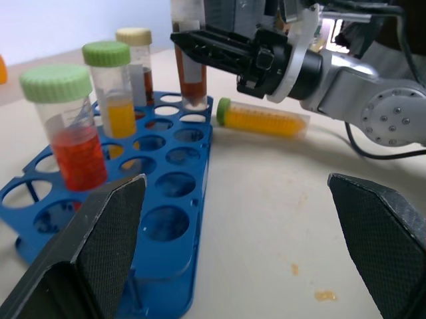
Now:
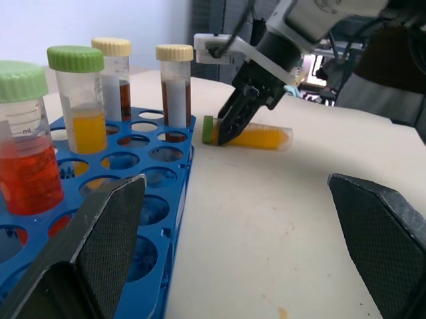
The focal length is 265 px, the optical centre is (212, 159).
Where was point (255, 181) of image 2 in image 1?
[271, 156]
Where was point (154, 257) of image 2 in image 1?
[185, 224]
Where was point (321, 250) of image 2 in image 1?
[331, 216]
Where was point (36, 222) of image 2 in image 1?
hidden
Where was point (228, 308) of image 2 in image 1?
[248, 264]
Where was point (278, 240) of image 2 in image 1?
[292, 208]
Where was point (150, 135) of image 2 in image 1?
[173, 118]
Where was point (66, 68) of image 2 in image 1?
[100, 63]
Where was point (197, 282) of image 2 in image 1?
[221, 243]
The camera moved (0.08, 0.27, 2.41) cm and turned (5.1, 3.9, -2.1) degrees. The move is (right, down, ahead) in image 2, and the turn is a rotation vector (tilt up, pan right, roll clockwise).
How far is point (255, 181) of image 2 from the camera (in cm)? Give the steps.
Match in image 1: (271, 156)
Lens distortion: small
Without the rotation = (271, 156) rotated by (-5.1, -3.9, 2.1) degrees = (252, 181)
Parallax in x = 252 - 255 = -3 px, too small to triangulate
Estimated depth: about 27.4 cm
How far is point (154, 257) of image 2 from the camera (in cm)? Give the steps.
Match in image 1: (185, 224)
Lens distortion: small
Without the rotation = (185, 224) rotated by (-5.1, -3.9, 2.1) degrees = (163, 249)
Parallax in x = 163 - 154 = 9 px, too small to triangulate
Estimated depth: about 13.2 cm
